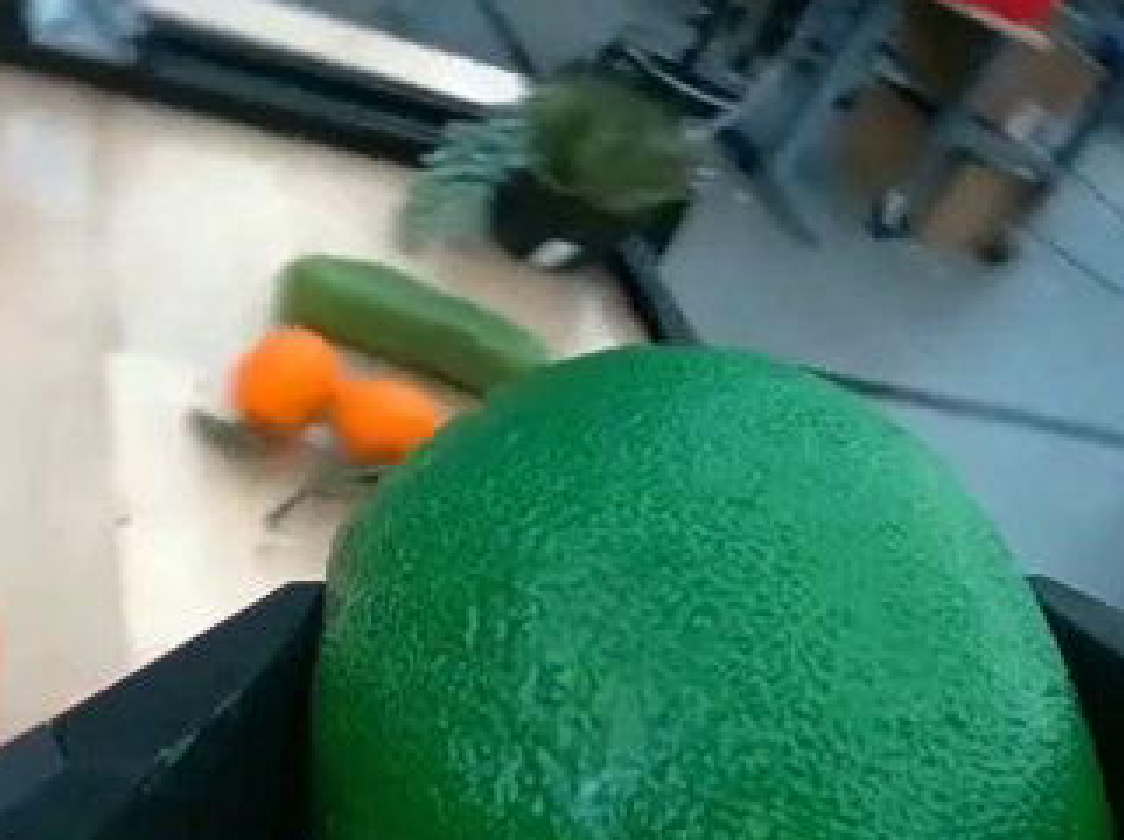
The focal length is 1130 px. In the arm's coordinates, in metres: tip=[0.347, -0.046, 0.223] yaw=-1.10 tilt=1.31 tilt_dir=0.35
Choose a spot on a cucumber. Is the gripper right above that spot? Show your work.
Cucumber: pixel (362, 302)
Going straight down, the gripper lands at: (661, 620)
Error right in the picture ≈ -0.014 m
Error up in the picture ≈ 0.364 m
Picture right, in the arm's axes = (cos(yaw), sin(yaw)) = (cos(-1.10), sin(-1.10)) = (0.454, -0.891)
Picture up, in the arm's axes = (-sin(yaw), cos(yaw)) = (0.891, 0.454)
Move = error right · picture right + error up · picture up = -0.014 · (0.454, -0.891) + 0.364 · (0.891, 0.454) = (0.318, 0.178) m
Target = tip + move = (0.347, -0.046) + (0.318, 0.178) = (0.665, 0.132) m
Length of the move = √(0.318² + 0.178²) = 0.364 m
Lined up (within 0.02 m)? 0.364 ≥ 0.02, so no
